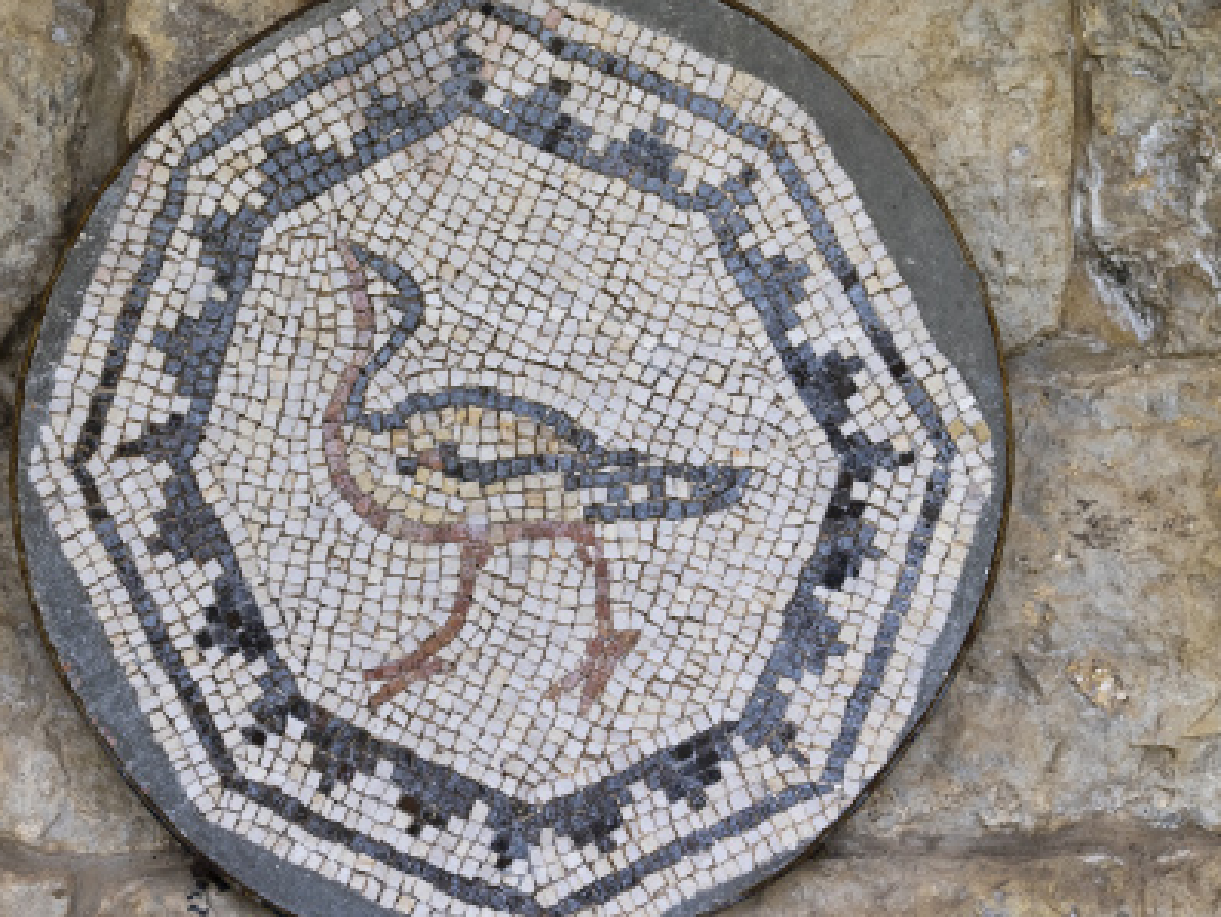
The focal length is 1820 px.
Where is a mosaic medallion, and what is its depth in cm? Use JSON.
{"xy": [507, 458], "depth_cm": 110.6}
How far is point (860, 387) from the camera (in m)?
1.101
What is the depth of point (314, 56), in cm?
109.1
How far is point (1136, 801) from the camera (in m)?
1.146
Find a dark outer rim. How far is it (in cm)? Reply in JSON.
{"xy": [918, 716], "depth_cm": 109.3}
